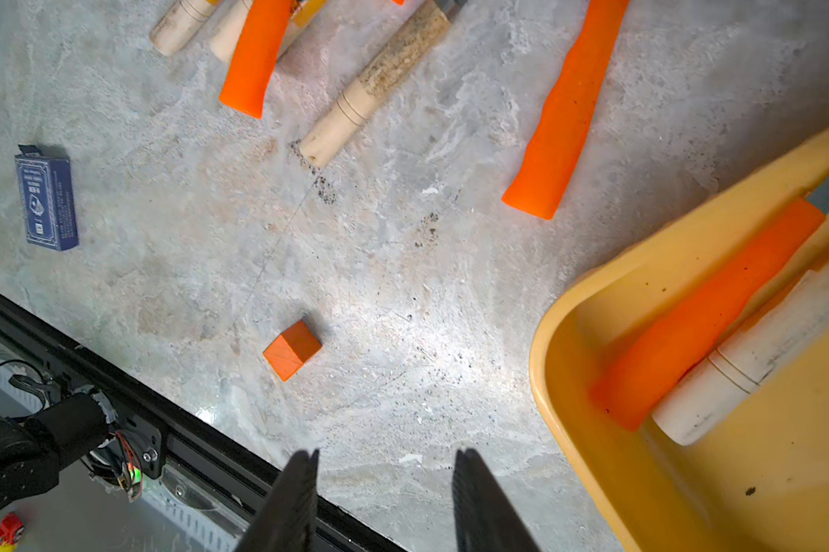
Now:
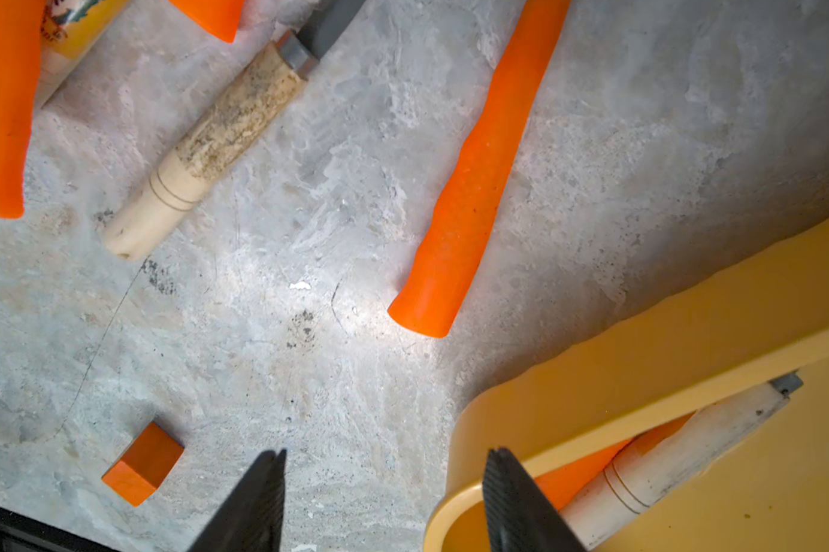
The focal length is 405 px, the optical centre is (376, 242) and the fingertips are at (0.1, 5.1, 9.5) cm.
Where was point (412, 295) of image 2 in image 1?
[521, 181]
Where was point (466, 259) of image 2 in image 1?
[568, 145]
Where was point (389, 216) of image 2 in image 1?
[505, 126]
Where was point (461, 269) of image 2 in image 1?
[564, 154]
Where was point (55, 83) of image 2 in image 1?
[286, 45]
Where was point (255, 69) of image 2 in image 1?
[417, 14]
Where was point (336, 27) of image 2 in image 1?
out of view
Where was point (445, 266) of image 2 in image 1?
[549, 151]
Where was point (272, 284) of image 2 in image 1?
[408, 190]
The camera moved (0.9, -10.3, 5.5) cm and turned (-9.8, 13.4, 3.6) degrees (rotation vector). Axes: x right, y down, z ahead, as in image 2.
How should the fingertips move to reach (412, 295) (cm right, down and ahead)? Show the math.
In image 1: (521, 181)
Lens distortion: small
Corrected for the turn = (521, 181) rotated by (9.8, -13.4, -3.6) degrees = (418, 107)
Shift in y = 107 - 295 = -188 px
Pixels from centre = 107 - 242 = -135 px
Depth = (focal length * move down - pixels from centre * move ahead) / shift = (405 * (-10.3) - (-135) * 5.5) / (-188) = (-4171.5 - (-742.5)) / (-188) = -3429 / (-188) = 18.2 cm
Right of the camera: about 1.6 cm
Down from the camera: about 2.2 cm
From the fingertips = (right, down, depth) - fingertips = (1.6, 2.2, 18.2) - (0.1, 5.1, 9.5) = (1.5, -2.9, 8.7) cm
Would closing now pinch that exact spot? no
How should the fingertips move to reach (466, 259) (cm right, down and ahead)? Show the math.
In image 1: (568, 145)
Lens distortion: small
Corrected for the turn = (568, 145) rotated by (9.8, -13.4, -3.6) degrees = (461, 70)
Shift in y = 70 - 259 = -189 px
Pixels from centre = 70 - 242 = -172 px
Depth = (focal length * move down - pixels from centre * move ahead) / shift = (405 * (-10.3) - (-172) * 5.5) / (-189) = (-4171.5 - (-946)) / (-189) = -3225.5 / (-189) = 17.1 cm
Right of the camera = (x - centre x) * depth / focal length = (466 - 376) * 17.1 / 405 = 3.8 cm
Down from the camera = (y - centre y) * depth / focal length = (259 - 242) * 17.1 / 405 = 0.7 cm
From the fingertips = (right, down, depth) - fingertips = (3.8, 0.7, 17.1) - (0.1, 5.1, 9.5) = (3.7, -4.4, 7.6) cm
Would closing now pinch that exact spot? no
